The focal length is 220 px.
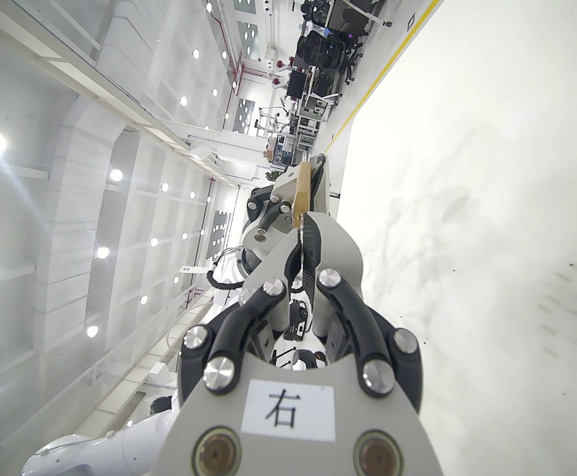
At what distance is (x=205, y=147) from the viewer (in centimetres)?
458.2

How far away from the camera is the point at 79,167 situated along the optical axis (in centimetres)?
281.0

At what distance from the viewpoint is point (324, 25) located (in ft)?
9.623

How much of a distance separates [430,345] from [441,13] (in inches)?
15.28

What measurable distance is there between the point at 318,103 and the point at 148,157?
139.59 inches

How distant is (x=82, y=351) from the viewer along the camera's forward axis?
310.3 cm

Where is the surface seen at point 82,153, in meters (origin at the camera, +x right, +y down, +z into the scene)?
(-3.056, -1.049, 2.820)

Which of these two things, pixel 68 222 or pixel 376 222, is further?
pixel 68 222

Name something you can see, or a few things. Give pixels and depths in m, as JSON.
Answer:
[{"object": "key", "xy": [302, 191], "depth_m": 0.144}]

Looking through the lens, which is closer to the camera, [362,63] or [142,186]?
[362,63]

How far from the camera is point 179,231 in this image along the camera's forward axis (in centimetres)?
538.0

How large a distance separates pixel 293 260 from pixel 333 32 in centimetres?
408.7

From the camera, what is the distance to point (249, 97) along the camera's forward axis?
19.265ft

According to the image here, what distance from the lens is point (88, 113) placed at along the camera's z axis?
9.140 feet

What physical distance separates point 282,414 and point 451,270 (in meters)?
0.193

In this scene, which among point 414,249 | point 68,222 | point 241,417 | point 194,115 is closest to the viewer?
point 241,417

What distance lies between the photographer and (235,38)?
5.354m

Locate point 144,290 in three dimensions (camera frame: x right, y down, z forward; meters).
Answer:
(-3.207, 1.373, 4.381)
